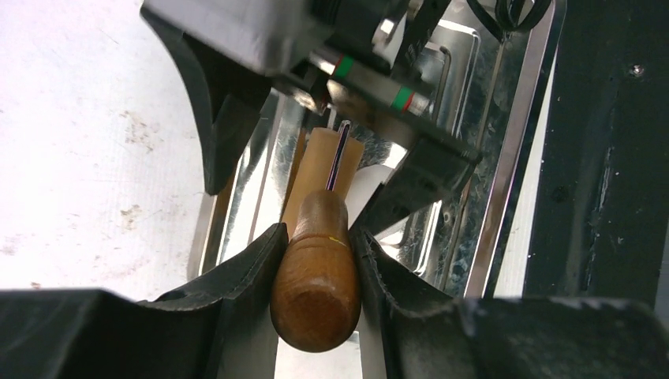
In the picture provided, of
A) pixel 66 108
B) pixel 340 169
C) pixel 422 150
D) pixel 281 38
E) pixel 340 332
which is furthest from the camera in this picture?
pixel 66 108

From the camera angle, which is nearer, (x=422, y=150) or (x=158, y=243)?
(x=422, y=150)

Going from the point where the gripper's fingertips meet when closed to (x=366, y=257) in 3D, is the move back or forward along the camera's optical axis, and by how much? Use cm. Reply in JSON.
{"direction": "back", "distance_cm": 4.4}

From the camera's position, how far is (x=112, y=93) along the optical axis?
0.897ft

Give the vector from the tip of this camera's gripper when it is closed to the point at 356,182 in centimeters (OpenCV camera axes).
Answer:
(2.5, -2.6, 14.0)

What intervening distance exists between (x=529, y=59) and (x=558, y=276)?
19.9 cm

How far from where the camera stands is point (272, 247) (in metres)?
0.115

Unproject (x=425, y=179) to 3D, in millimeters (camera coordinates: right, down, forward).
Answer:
(34, -5, 126)

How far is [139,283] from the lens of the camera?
0.284 m

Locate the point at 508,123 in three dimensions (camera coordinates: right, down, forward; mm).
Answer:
(157, -63, 302)

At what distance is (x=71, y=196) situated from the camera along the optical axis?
27.5 cm

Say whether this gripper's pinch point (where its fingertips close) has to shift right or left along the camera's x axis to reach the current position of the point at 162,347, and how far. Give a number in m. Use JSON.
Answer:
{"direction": "left", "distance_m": 0.020}

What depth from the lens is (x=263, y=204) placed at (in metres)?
0.289

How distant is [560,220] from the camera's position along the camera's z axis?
0.311m

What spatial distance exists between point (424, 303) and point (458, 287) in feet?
0.861

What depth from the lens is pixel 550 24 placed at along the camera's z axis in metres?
0.300

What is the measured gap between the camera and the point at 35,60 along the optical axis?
0.267 m

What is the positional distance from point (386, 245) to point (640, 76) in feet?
0.916

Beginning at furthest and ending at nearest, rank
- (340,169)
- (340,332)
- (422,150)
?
(340,169) → (422,150) → (340,332)

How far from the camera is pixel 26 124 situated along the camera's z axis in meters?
0.269

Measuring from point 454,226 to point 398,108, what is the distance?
213mm

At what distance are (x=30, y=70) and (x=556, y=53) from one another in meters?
0.443

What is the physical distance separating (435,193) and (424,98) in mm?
35

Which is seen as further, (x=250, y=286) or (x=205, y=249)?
(x=205, y=249)

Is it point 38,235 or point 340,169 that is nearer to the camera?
point 340,169

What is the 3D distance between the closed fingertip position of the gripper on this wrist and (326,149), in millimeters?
89

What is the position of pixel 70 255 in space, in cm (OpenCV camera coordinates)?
(-21.6, 5.1, 27.8)
